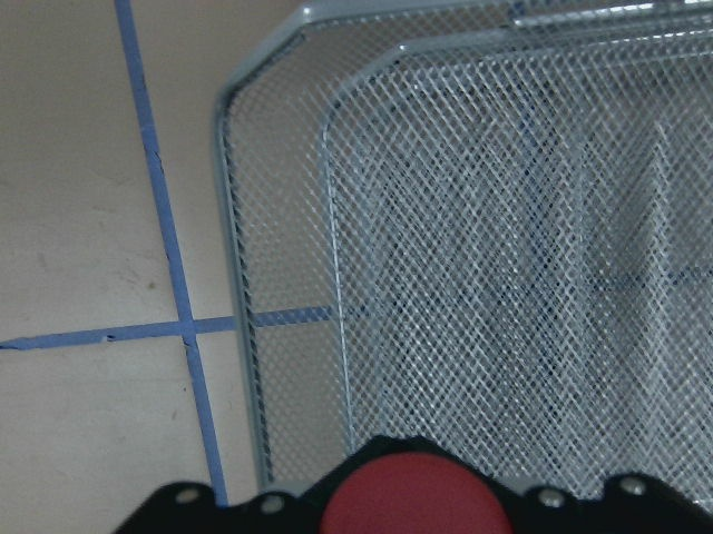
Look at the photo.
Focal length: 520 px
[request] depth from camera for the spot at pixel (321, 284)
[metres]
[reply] Somewhere near 0.343 m.
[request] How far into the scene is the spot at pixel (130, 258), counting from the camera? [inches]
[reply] Its depth is about 13.8 in.
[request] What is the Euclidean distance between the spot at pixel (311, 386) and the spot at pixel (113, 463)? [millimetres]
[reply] It comes to 165 mm.
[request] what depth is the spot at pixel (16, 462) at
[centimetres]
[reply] That's 39.1 cm.
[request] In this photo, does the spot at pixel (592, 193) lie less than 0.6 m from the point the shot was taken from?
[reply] Yes
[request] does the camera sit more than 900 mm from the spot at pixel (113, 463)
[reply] No
